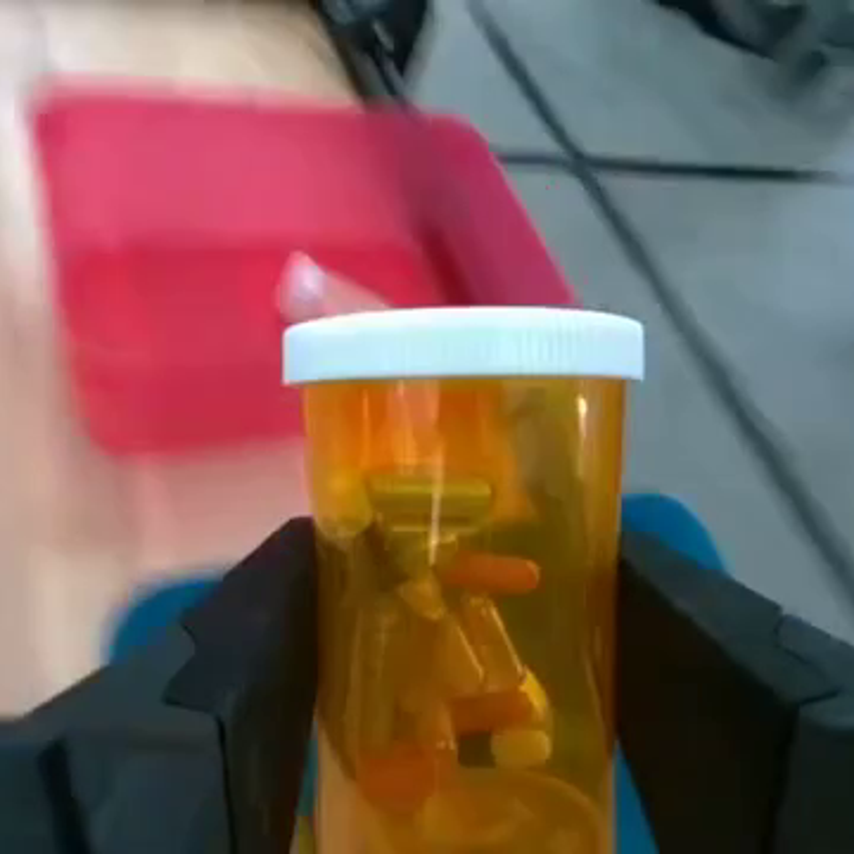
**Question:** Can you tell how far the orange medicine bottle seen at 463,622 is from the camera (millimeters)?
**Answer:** 81 millimeters

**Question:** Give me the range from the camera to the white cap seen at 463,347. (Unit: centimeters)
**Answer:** 8.0 centimeters

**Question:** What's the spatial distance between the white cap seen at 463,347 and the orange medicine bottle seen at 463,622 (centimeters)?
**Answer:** 2.9 centimeters

